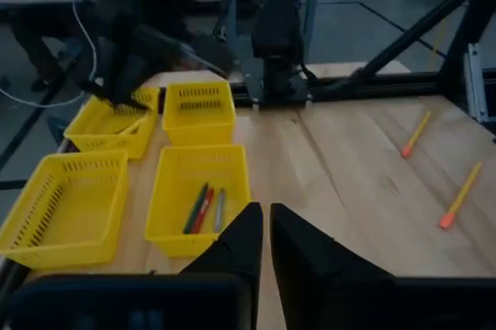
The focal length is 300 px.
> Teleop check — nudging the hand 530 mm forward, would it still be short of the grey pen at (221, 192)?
No.
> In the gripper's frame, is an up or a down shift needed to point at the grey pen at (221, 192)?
down
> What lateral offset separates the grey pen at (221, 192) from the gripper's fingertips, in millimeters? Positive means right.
-41
